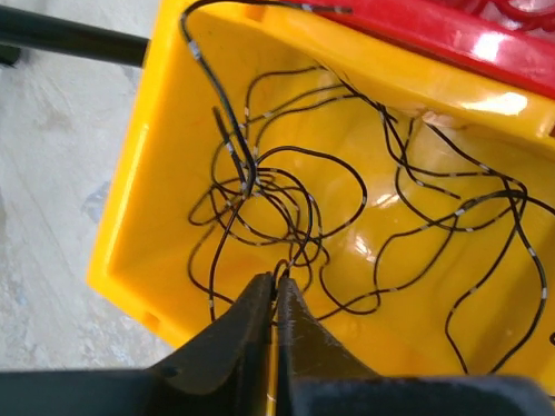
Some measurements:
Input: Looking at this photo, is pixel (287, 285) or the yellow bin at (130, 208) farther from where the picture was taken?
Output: The yellow bin at (130, 208).
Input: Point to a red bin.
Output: (425, 30)
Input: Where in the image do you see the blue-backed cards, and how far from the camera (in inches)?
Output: Not in frame.
